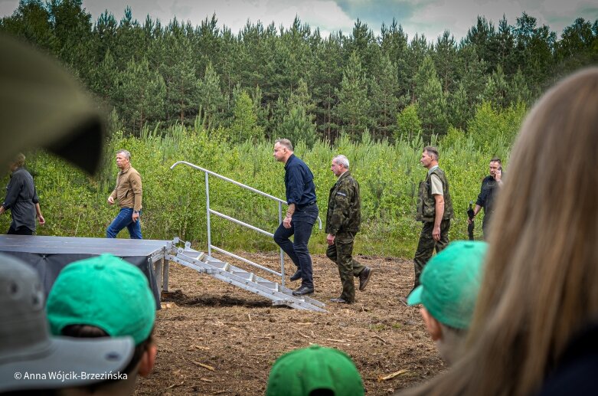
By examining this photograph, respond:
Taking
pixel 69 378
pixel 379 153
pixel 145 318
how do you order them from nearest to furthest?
1. pixel 69 378
2. pixel 145 318
3. pixel 379 153

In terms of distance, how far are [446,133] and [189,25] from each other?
37029 millimetres

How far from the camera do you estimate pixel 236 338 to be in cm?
725

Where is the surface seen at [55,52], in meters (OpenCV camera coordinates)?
(-0.30, -0.18, 0.82)

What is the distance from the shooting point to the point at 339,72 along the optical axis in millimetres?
61406

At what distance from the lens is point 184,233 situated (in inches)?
584

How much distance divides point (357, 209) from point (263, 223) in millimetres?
7391

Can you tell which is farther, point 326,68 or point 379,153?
point 326,68

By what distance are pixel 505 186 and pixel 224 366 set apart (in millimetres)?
5623

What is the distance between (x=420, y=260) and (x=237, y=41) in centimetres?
6441

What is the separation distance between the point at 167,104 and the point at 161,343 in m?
43.7

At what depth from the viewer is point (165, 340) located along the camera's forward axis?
23.2ft

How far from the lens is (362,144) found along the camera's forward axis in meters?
26.2

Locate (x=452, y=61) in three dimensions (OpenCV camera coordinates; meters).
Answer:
(14.16, -12.60, 62.38)

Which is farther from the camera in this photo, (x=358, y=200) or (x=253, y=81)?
(x=253, y=81)

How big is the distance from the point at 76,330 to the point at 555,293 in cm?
120

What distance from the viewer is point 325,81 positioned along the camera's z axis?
6194cm

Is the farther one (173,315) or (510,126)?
(510,126)

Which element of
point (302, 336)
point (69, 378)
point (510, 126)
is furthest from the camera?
point (510, 126)

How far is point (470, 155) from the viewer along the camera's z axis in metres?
24.1

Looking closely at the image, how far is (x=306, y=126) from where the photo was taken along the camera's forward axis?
151 feet

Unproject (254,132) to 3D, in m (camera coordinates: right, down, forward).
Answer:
(-2.95, -4.32, 44.81)

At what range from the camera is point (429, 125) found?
170ft
